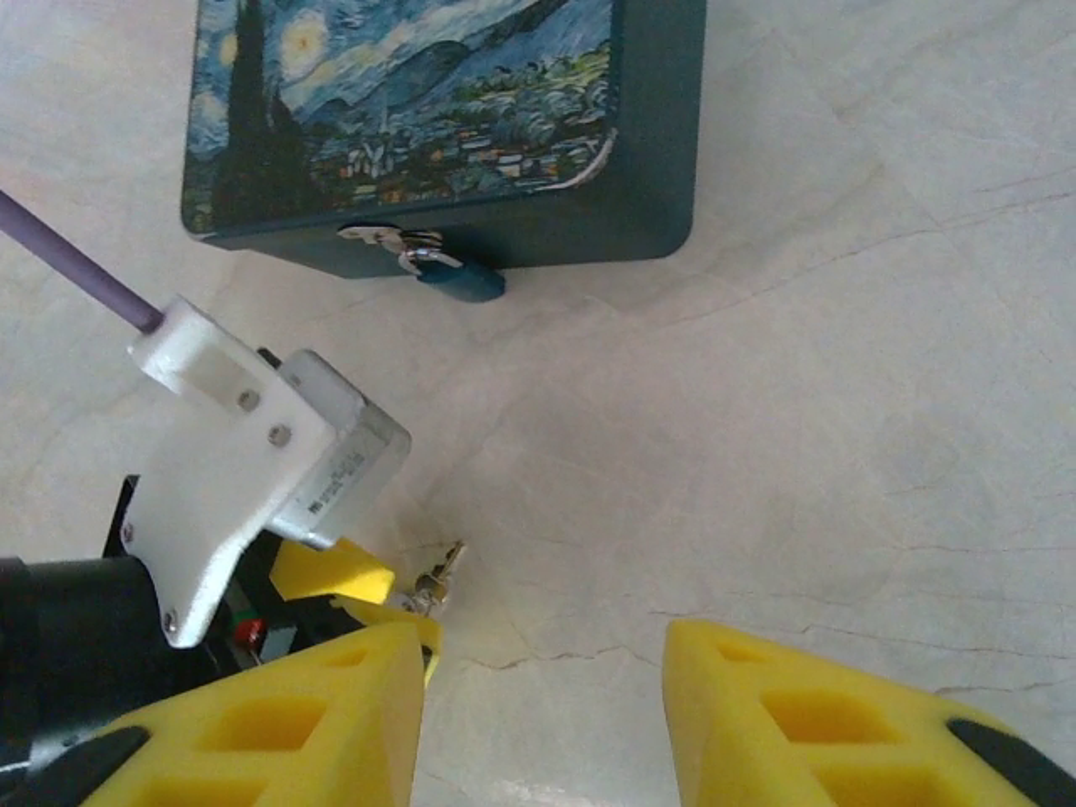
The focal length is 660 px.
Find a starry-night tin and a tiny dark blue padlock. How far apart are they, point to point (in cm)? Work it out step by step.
Starry-night tin: pixel (439, 116), depth ~ 18.4 cm
Tiny dark blue padlock: pixel (456, 279), depth ~ 24.0 cm
Offset in the image plane ~ 3.5 cm
Depth offset = 24.0 - 18.4 = 5.6 cm
Total distance = sqrt(offset in the image plane**2 + depth offset**2) = sqrt(3.5**2 + 5.6**2) = 6.6 cm
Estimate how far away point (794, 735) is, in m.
0.071
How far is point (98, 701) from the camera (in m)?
0.156
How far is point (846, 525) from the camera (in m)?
0.194
